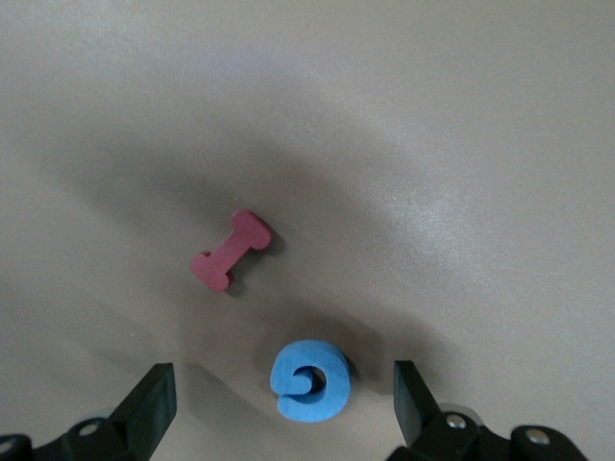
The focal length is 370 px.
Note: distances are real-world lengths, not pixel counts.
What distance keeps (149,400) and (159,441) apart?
0.019 meters

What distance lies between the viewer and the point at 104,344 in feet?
0.502

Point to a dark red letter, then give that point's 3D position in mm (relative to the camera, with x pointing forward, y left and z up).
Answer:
[231,252], at (141, 30, -8)

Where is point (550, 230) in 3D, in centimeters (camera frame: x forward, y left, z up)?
(14.3, -9.3, 0.1)

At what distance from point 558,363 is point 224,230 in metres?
0.145

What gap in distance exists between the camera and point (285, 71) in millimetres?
138

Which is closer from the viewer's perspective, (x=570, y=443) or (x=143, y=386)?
(x=570, y=443)

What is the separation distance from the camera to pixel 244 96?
0.457 ft

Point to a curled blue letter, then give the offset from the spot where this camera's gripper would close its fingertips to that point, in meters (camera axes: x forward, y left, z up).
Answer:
[309, 381], offset (-0.018, -0.011, 0.001)

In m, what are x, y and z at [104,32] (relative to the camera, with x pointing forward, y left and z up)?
(0.137, 0.077, 0.075)

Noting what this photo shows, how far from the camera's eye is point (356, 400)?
0.506 ft

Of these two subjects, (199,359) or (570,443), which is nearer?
(570,443)

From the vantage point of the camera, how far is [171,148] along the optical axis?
0.467ft

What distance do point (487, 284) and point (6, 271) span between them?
19.4cm

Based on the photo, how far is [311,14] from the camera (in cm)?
13.5

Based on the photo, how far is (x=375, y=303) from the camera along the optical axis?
0.488 feet

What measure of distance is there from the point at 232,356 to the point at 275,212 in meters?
0.062

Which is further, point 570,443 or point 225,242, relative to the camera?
point 225,242

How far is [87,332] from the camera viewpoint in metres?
0.153
